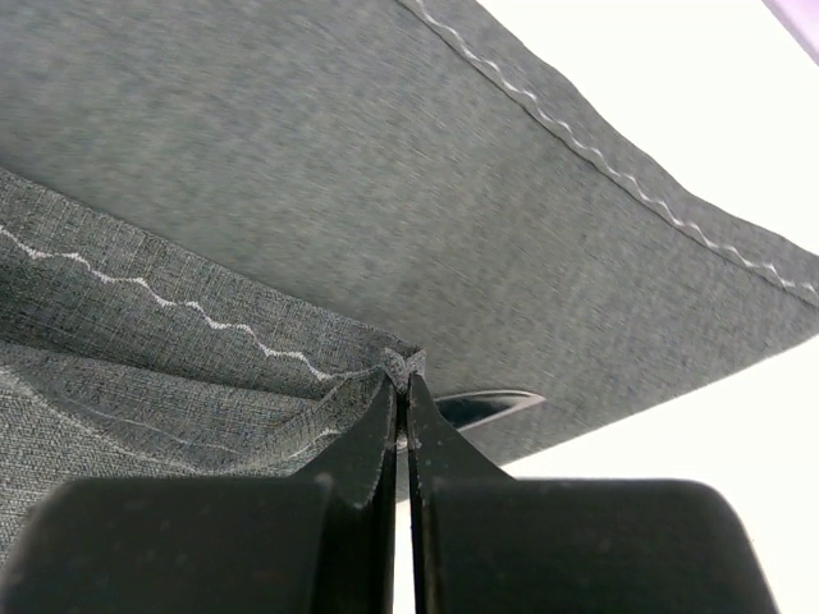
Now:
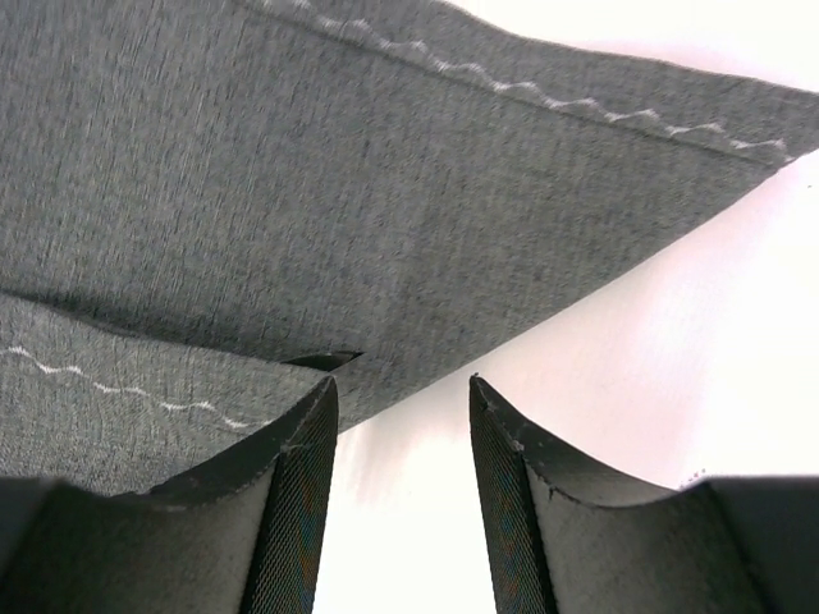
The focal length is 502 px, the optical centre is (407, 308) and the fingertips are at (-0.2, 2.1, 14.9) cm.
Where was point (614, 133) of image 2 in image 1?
[746, 275]
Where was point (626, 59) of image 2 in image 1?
[760, 228]
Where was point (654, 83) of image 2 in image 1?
[777, 249]
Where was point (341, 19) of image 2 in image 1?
[585, 145]
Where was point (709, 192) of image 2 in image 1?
[800, 329]
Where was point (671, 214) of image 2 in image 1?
[775, 339]
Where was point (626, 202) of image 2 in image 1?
[747, 323]
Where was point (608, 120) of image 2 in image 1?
[744, 265]
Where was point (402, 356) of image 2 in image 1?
[584, 402]
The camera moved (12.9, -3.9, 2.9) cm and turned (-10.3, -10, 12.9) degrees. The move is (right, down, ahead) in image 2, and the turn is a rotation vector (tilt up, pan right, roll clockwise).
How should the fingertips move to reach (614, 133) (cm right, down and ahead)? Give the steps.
Match in image 1: (746, 275)
Lens distortion: small
Without the rotation = (746, 275) rotated by (10.3, 10, -12.9) degrees = (881, 67)
Disparity in x = 881 - 614 = 267 px
Pixels from centre = 881 - 407 = 474 px
Depth = (focal length * move right - pixels from centre * move ahead) / disparity = (502 * 12.9 - 474 * 2.9) / 267 = (6475.8 - 1374.6) / 267 = 5101.2 / 267 = 19.1 cm
Right of the camera = (x - centre x) * depth / focal length = (614 - 407) * 19.1 / 502 = 7.9 cm
Down from the camera = (y - centre y) * depth / focal length = (133 - 308) * 19.1 / 502 = -6.7 cm
Offset = (right, down, depth) - fingertips = (7.9, -6.7, 19.1) - (-0.2, 2.1, 14.9) = (8.1, -8.8, 4.2) cm
Between the fingers? no
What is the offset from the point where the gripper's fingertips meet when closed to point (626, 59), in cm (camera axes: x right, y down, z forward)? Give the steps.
Match in image 1: (760, 228)
Lens distortion: small
Without the rotation = (760, 228) rotated by (10.3, 10, -12.9) degrees = (896, 2)
Disparity in x = 896 - 626 = 270 px
Pixels from centre = 896 - 407 = 489 px
Depth = (focal length * move right - pixels from centre * move ahead) / disparity = (502 * 12.9 - 489 * 2.9) / 270 = (6475.8 - 1418.1) / 270 = 5057.7 / 270 = 18.7 cm
Right of the camera: about 8.3 cm
Down from the camera: about -9.4 cm
Offset = (right, down, depth) - fingertips = (8.3, -9.4, 18.7) - (-0.2, 2.1, 14.9) = (8.5, -11.5, 3.8) cm
Between the fingers? no
